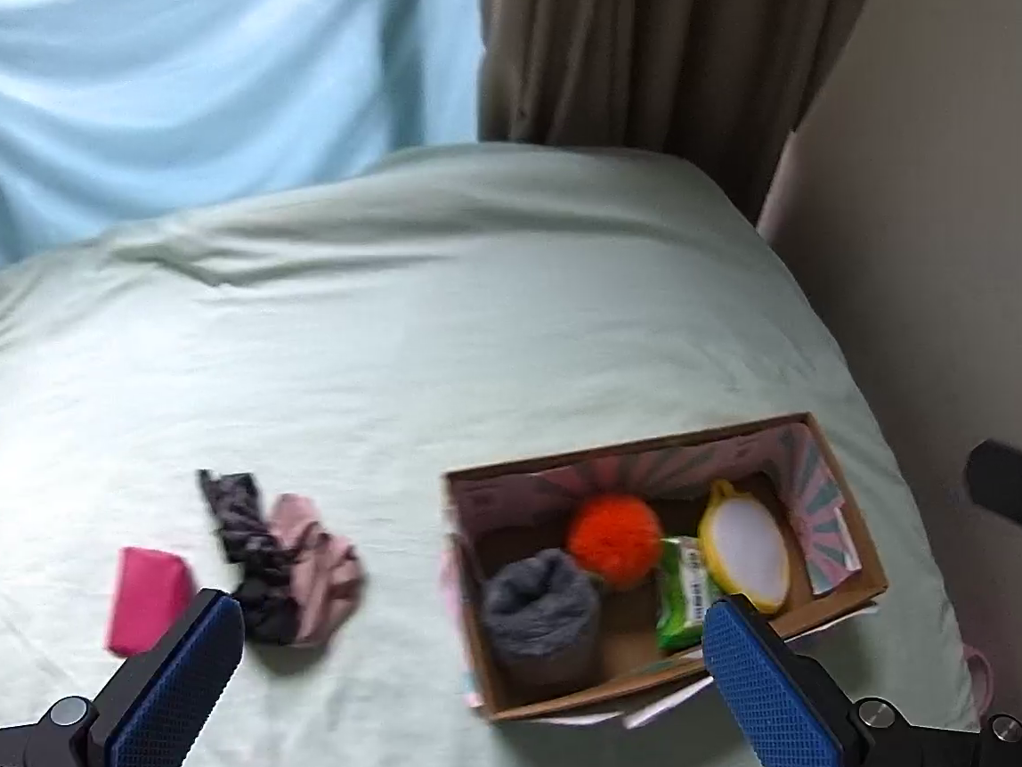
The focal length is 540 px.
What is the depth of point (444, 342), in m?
0.580
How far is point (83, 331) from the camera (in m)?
0.586
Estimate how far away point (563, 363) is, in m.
0.571
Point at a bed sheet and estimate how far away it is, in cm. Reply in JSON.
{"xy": [386, 359], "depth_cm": 56.5}
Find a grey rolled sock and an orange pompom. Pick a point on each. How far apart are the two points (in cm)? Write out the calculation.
Grey rolled sock: at (542, 613), depth ~ 35.0 cm
Orange pompom: at (615, 539), depth ~ 38.0 cm
Offset across the image ~ 7.2 cm
Depth offset = 38.0 - 35.0 = 3.0 cm
Distance = sqrt(offset across the image**2 + depth offset**2) = sqrt(7.2**2 + 3.0**2) = 7.8 cm
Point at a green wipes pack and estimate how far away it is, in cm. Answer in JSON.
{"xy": [685, 599], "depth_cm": 37.0}
